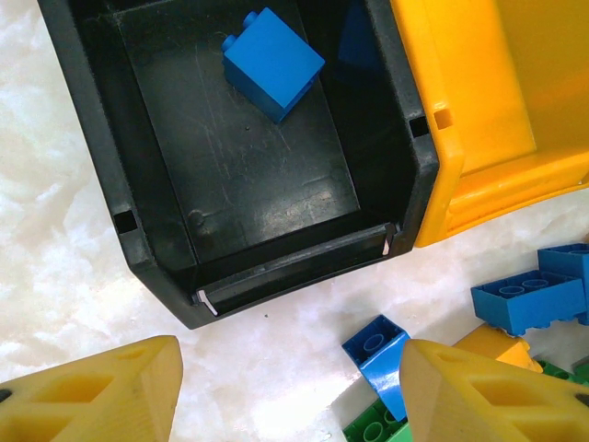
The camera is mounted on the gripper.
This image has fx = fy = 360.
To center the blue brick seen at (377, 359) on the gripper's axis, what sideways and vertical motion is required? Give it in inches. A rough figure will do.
2 inches to the right; 3 inches down

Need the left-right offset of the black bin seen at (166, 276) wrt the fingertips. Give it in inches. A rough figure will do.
2 inches to the left

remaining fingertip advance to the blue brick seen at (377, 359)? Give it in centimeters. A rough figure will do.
7 centimeters

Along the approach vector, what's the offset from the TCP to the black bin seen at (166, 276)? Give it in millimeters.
43 millimeters

